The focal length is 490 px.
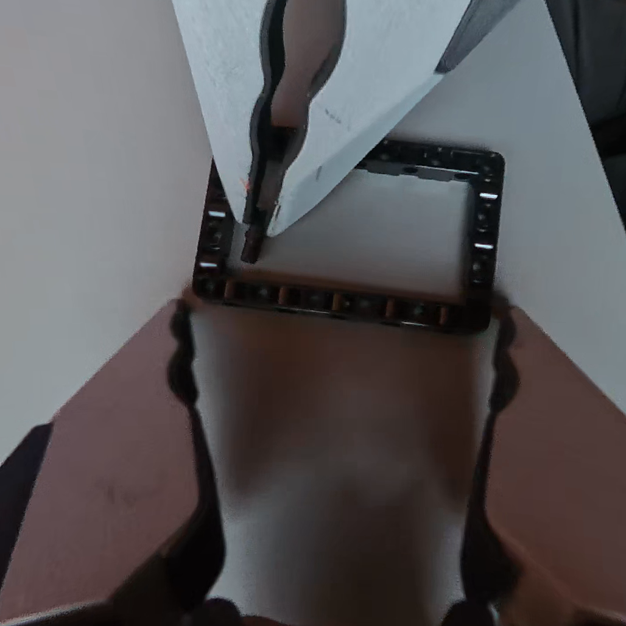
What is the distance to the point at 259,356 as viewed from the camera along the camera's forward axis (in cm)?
15.1

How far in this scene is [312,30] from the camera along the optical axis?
0.558 ft

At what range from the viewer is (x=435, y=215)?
0.156 m

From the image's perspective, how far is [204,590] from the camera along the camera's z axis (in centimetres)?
7.4

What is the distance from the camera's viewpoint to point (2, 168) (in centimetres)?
16.7

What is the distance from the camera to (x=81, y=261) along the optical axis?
16.0cm

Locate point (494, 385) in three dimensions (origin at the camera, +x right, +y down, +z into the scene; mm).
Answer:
(41, 17, 106)

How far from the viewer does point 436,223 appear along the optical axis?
0.509ft

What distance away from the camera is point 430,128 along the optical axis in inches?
6.35

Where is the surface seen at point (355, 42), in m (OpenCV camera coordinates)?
(0.010, -0.056, 0.107)

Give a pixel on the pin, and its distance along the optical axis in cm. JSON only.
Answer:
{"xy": [251, 247], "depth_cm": 15.3}
